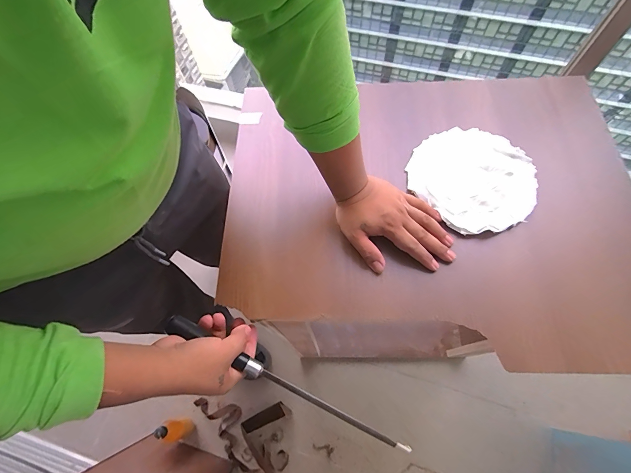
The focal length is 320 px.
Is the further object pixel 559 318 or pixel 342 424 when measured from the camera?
pixel 342 424

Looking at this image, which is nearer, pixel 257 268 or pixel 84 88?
pixel 84 88

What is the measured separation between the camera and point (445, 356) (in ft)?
3.339

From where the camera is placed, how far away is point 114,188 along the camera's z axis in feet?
0.808

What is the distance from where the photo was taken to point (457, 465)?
35.99 inches

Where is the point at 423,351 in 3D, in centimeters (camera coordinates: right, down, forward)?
(34.1, 36.3, 102.1)

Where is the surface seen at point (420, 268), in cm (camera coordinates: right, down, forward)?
(14.4, 4.3, 44.5)

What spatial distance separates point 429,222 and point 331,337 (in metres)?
0.702

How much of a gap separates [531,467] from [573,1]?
3.795 feet

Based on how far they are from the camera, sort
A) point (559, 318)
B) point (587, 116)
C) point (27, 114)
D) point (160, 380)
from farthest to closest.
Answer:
point (587, 116) > point (559, 318) > point (160, 380) > point (27, 114)

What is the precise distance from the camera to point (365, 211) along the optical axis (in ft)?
1.408

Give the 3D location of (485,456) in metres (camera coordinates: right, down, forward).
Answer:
(0.484, 0.627, 0.925)

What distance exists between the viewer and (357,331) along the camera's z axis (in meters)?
1.028

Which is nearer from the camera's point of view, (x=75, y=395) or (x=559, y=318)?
(x=75, y=395)

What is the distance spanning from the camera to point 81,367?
0.277 m

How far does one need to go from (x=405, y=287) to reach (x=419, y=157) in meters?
0.208

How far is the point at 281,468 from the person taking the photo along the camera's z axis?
0.913 m

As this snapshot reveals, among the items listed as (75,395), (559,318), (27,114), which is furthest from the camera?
(559,318)

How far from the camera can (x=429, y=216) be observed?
0.446m

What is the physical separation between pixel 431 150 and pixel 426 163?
0.028 meters

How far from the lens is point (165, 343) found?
0.358 m

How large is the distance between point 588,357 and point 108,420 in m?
1.198

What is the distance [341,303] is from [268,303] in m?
0.095
